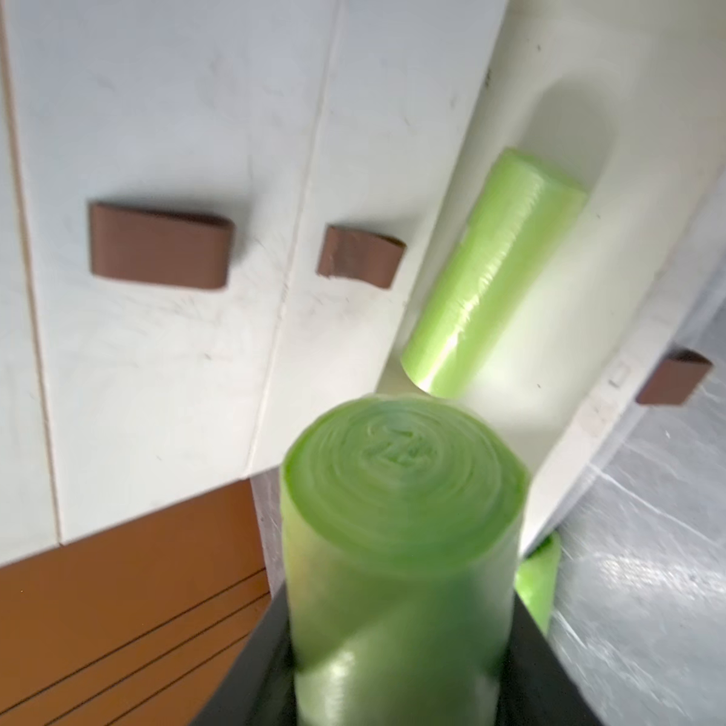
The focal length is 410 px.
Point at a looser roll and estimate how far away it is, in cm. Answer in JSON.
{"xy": [530, 202], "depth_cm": 19.7}
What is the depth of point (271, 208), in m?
0.142
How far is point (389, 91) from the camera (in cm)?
14.9
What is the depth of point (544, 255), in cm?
21.7
